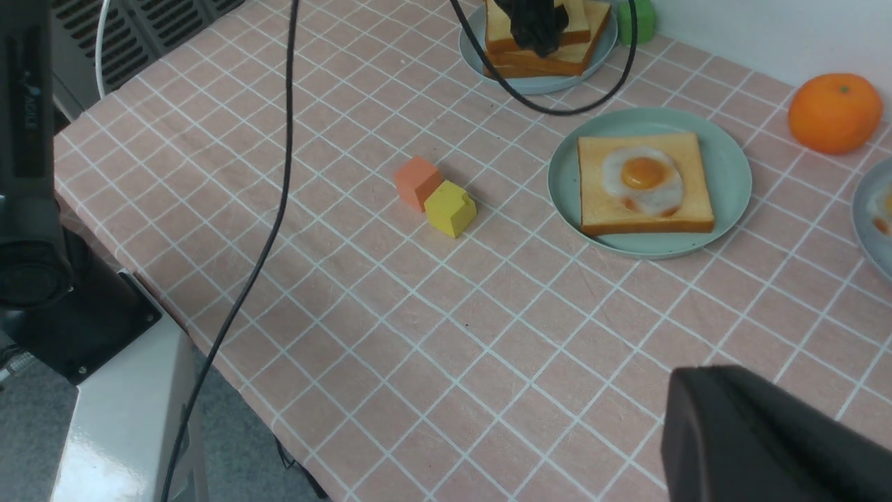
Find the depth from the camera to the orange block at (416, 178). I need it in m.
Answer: ~0.613 m
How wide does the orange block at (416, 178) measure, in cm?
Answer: ~4.0 cm
